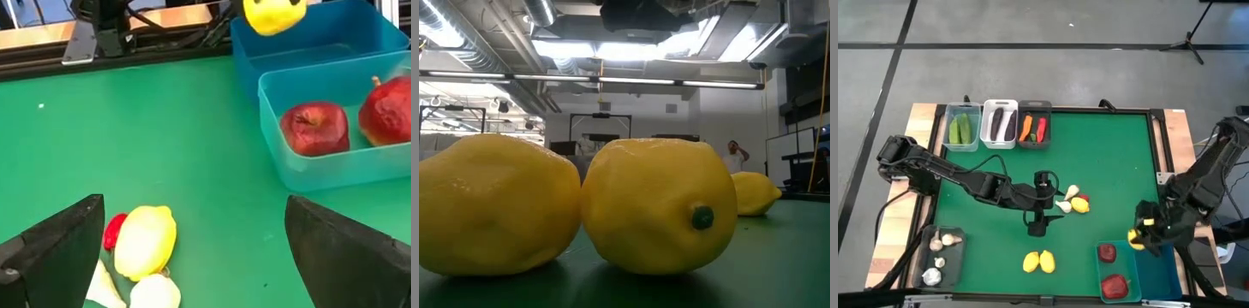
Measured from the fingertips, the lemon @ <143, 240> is 18cm away.
